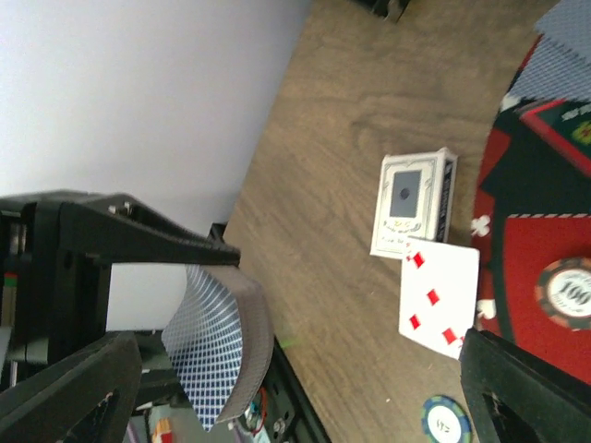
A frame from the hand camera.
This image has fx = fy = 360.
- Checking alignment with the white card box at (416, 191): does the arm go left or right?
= right
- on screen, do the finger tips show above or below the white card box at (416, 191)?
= below
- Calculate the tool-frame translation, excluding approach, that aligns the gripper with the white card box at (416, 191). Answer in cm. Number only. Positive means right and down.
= 10, 3
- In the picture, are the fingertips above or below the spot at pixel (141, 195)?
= below
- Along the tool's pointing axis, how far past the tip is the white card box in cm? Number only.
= 21
